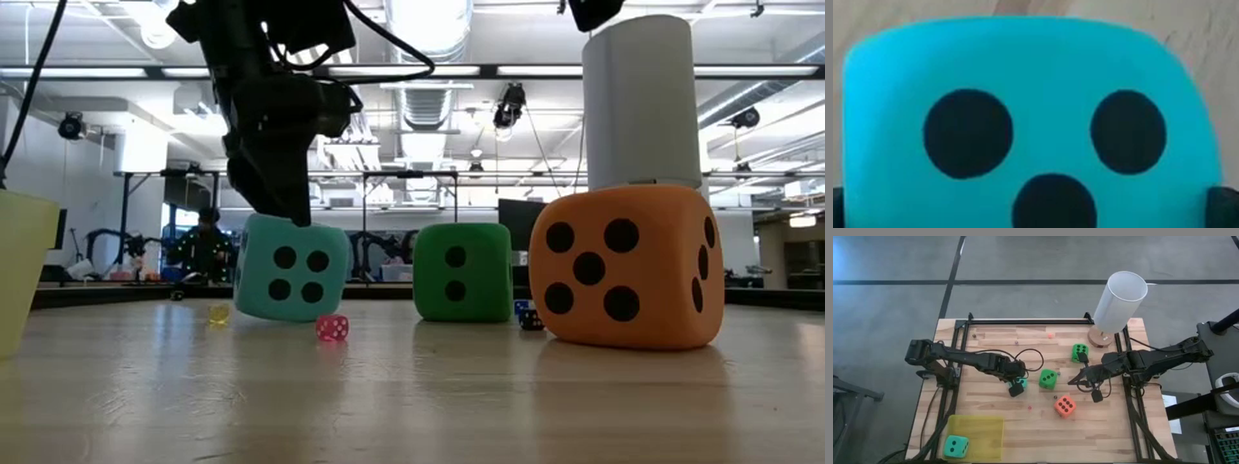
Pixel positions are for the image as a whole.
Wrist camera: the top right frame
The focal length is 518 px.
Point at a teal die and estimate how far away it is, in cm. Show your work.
Pixel: (1028, 208)
Edges: (846, 208), (1204, 208)
Span in pixels = 1204 - 846 = 358 px
Actual span ~ 7.1 cm
Distance from the camera = focal length * actual span / span in pixels = 518 * 7.1 / 358 = 10.3 cm
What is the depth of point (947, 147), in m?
0.098
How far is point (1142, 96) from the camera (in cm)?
10.5
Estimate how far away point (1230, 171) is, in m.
0.188
